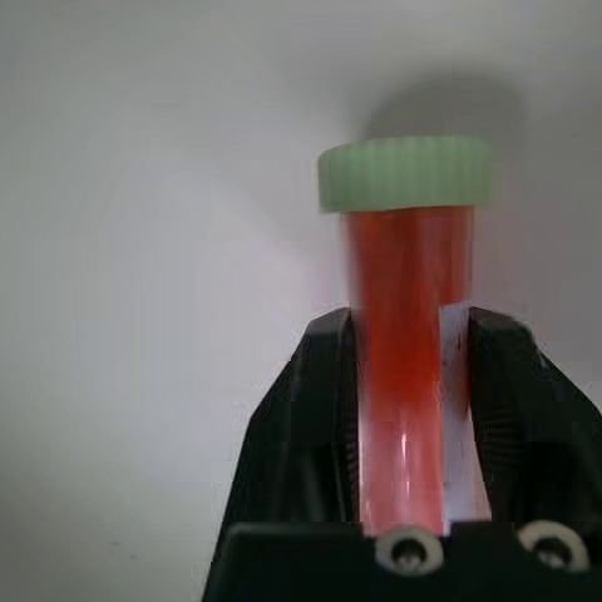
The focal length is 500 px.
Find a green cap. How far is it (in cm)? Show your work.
Pixel: (384, 174)
Opposite edges: (318, 178), (490, 168)
Size in pixels = √((490 − 318)² + (178 − 168)²) = 172 px
True size ≈ 3.0 cm
Distance = focal length × true size ÷ size in pixels = 500 × 3.0 ÷ 172 = 8.7 cm
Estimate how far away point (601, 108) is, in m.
0.103
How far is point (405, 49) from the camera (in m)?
0.106
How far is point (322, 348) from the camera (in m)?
0.082
